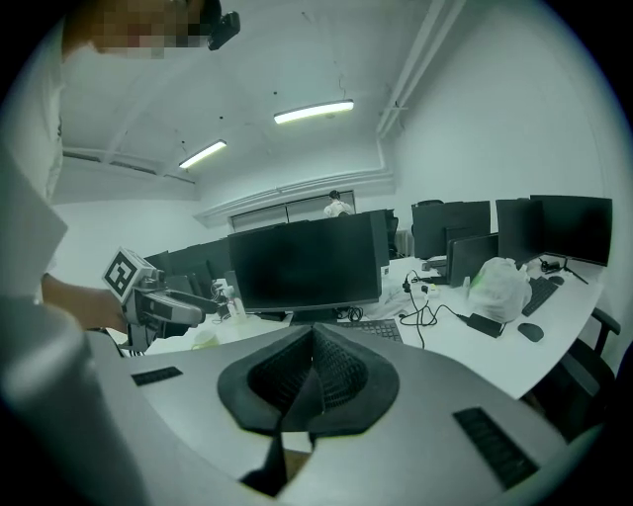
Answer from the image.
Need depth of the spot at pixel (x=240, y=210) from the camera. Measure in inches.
That's 150.7 inches.
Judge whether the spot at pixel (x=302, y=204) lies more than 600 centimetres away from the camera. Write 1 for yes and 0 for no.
0
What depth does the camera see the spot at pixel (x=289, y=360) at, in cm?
The camera is 6.9 centimetres from the spot at pixel (x=289, y=360).
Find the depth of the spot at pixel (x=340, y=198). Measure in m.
Approximately 3.609 metres.
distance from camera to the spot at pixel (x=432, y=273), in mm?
It's roughly 826 millimetres from the lens.
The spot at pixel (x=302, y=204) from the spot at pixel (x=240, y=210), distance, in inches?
Just about 67.8 inches.
